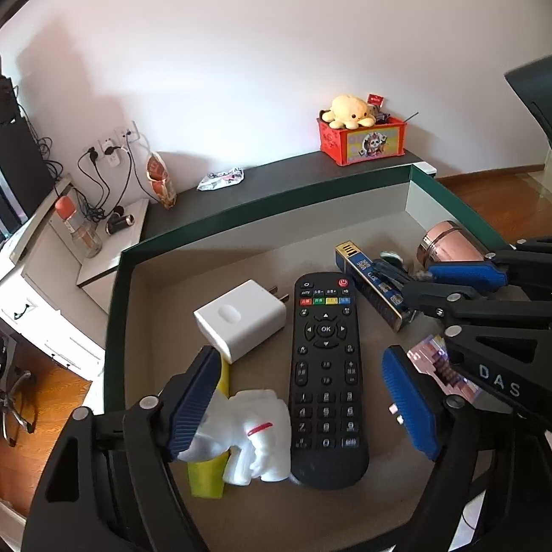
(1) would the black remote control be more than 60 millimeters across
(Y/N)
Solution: N.
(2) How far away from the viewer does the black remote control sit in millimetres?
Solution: About 113 millimeters.
